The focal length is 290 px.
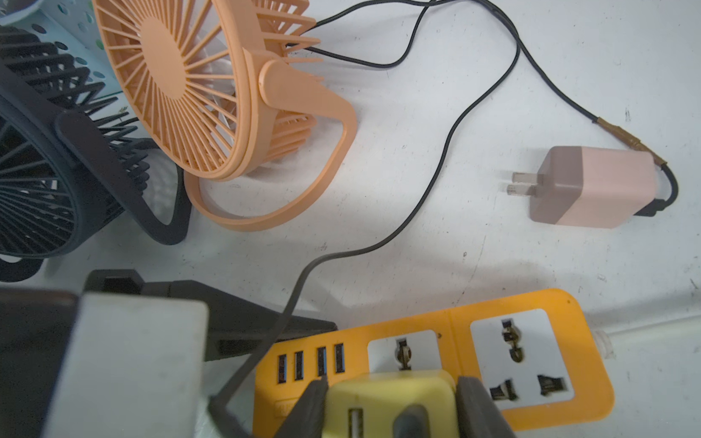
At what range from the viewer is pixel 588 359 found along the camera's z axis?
110mm

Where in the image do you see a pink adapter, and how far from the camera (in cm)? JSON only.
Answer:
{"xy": [599, 187], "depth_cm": 13.4}

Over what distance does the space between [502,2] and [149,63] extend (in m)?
0.269

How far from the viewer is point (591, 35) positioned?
0.204 m

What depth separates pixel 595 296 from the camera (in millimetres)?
142

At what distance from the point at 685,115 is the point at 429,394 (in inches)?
9.22

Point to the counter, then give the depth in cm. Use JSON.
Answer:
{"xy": [432, 242], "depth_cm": 17.6}

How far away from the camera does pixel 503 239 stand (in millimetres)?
165

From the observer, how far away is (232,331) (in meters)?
0.138

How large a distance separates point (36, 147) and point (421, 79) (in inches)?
9.49

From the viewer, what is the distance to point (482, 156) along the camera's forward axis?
0.189m

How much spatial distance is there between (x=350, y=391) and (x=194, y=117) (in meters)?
0.160

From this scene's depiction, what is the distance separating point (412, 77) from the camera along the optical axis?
9.10 inches

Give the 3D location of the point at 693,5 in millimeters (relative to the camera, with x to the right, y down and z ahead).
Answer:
(250, -147, 192)

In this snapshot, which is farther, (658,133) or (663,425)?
(658,133)

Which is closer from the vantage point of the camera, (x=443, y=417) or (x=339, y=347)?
(x=443, y=417)

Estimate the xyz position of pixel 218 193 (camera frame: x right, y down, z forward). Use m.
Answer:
(-0.104, -0.018, 0.235)

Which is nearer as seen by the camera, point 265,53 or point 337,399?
point 337,399

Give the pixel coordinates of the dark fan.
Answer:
(14, 159)

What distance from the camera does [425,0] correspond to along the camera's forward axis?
0.262 metres

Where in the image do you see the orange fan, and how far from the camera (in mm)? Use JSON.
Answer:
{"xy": [181, 70], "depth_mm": 161}
